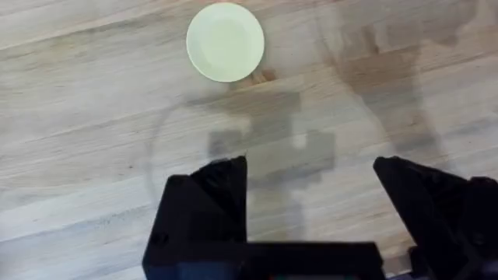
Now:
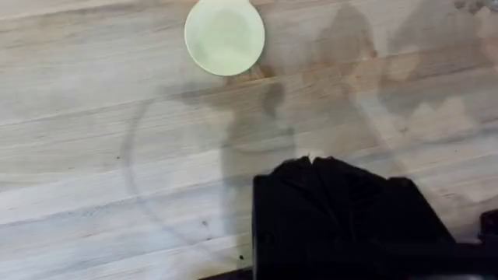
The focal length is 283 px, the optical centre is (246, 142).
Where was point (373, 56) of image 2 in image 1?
[375, 52]
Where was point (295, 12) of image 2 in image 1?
[293, 14]
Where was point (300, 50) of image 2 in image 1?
[301, 52]
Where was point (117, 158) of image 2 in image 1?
[130, 167]
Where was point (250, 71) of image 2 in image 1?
[252, 75]
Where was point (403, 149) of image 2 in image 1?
[412, 144]
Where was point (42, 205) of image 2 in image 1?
[63, 216]
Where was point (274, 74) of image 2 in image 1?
[276, 77]
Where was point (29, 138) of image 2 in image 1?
[49, 153]
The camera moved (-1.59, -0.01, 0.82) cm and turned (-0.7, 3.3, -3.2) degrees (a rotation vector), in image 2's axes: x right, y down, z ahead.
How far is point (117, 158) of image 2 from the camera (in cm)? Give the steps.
In image 1: (130, 167)
Lens distortion: small
Corrected for the turn = (130, 167) rotated by (0.7, -3.3, 3.2) degrees = (109, 157)
Disparity in x = 109 - 117 = -8 px, too small to triangulate
Depth ≈ 41.6 cm
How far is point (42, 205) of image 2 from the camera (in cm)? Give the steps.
In image 1: (63, 216)
Lens distortion: small
Corrected for the turn = (63, 216) rotated by (0.7, -3.3, 3.2) degrees = (36, 204)
Disparity in x = 36 - 42 = -6 px, too small to triangulate
Depth ≈ 41.2 cm
